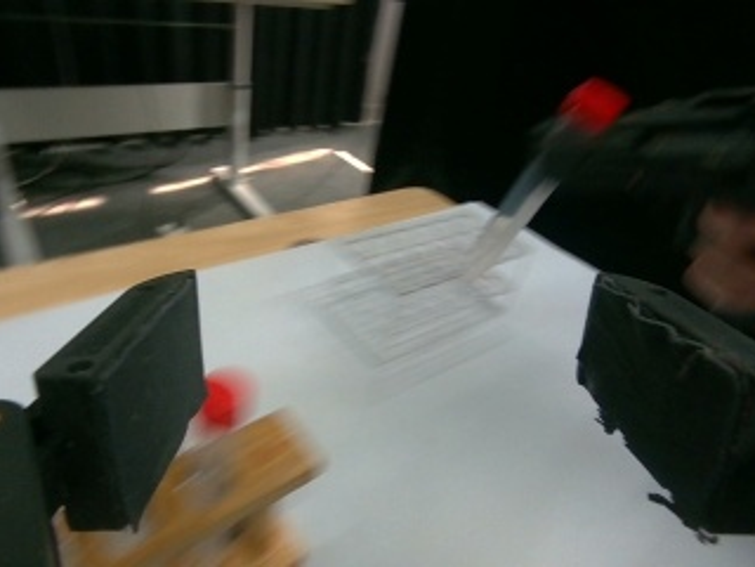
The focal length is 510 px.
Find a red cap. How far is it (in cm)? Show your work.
Location: (595, 100)
Endpoints: (577, 88), (611, 121)
Apparent size = sqrt((611 - 577)**2 + (121 - 88)**2) = 47 px
Real size ~ 2.2 cm
Distance = focal length * real size / apparent size = 510 * 2.2 / 47 = 23.9 cm
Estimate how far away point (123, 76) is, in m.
1.917
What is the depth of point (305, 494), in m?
0.297
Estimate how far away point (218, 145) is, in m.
2.276
